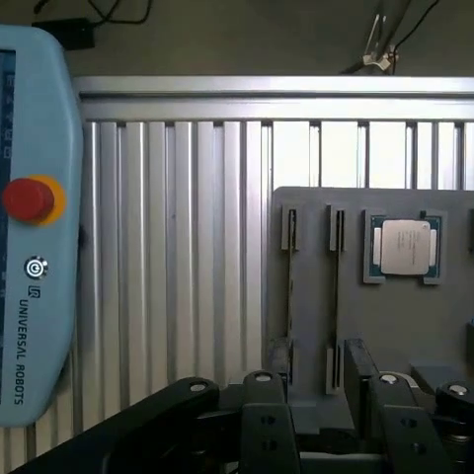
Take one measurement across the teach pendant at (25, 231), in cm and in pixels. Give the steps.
Physical size ≈ 29.1 cm
Edges: (25, 27), (25, 425)
Size in the image = 425 - 27 = 398 px
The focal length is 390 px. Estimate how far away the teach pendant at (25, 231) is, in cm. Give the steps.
Distance from the camera = focal length · physical size / size in the image = 390 · 29.1 / 398 = 28.5 cm
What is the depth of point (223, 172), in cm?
32.4
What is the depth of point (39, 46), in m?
0.275
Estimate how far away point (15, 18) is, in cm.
117.6
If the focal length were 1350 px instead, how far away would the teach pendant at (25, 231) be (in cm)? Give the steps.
Distance from the camera = focal length · physical size / size in the image = 1350 · 29.1 / 398 = 98.7 cm
